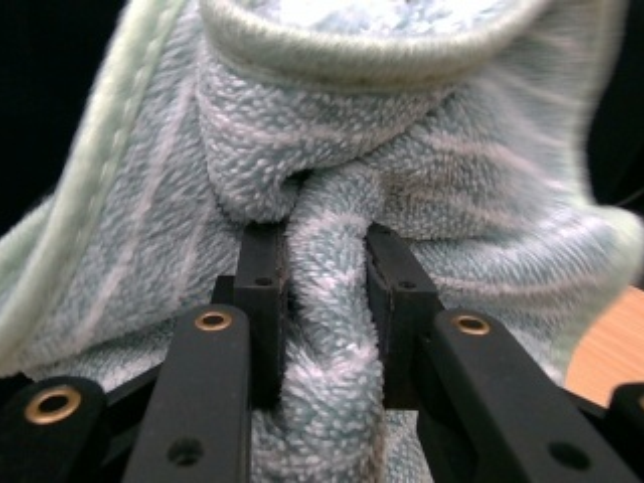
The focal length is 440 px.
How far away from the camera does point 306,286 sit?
0.091 metres

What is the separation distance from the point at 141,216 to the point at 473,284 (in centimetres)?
8.6

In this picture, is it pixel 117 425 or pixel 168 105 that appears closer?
pixel 117 425

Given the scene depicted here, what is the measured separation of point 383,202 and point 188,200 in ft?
0.159

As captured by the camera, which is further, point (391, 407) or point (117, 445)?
point (391, 407)

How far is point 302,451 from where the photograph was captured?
0.244ft

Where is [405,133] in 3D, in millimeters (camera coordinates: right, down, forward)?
(19, -25, 103)

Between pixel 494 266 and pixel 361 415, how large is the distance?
64 millimetres

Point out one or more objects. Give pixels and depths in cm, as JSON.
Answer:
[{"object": "towel", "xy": [359, 151], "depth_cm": 10.0}]

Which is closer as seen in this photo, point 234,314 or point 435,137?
point 234,314

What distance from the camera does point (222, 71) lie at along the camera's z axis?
8.6cm

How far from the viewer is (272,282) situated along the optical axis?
7.9cm

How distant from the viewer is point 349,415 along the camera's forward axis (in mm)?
76

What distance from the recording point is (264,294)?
77mm

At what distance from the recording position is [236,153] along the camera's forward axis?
0.090 m

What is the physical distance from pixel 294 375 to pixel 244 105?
0.054 m

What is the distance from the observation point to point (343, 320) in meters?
0.087

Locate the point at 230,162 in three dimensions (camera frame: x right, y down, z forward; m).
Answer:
(-0.019, -0.017, 0.091)
